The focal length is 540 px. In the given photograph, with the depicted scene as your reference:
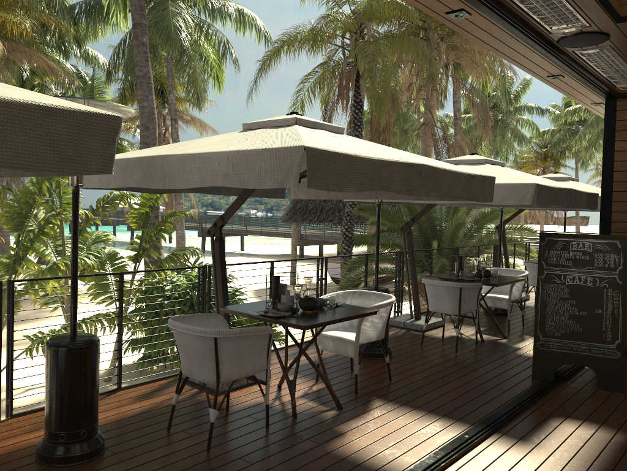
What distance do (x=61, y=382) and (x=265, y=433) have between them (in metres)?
1.37

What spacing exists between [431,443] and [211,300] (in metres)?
7.88

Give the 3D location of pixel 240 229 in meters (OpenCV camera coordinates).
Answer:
(-5.82, 0.36, 43.52)

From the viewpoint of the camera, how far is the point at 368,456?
3.45 metres

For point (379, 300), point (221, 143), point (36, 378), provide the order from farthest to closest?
point (36, 378), point (379, 300), point (221, 143)

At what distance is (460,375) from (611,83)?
3.48 m

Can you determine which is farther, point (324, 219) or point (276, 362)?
point (324, 219)

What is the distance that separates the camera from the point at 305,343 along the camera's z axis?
6278mm

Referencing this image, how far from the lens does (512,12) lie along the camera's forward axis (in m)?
3.82

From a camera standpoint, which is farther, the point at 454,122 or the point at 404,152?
the point at 454,122

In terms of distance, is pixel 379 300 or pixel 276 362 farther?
pixel 276 362

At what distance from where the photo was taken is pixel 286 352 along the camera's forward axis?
14.6 feet

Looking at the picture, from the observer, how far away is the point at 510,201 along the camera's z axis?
17.8ft

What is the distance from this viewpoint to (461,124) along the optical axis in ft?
70.2

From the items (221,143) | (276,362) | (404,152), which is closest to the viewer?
(221,143)

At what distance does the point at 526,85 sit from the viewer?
47.9m

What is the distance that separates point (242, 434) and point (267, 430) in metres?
0.18

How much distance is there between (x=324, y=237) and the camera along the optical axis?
37.8m

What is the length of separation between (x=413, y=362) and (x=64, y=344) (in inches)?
140

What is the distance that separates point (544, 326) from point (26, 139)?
4871 mm

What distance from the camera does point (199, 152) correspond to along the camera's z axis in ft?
10.7

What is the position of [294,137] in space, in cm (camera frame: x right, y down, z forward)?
(-11, -51, 317)

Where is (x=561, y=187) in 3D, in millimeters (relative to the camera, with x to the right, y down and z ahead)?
(2696, -409, 5896)
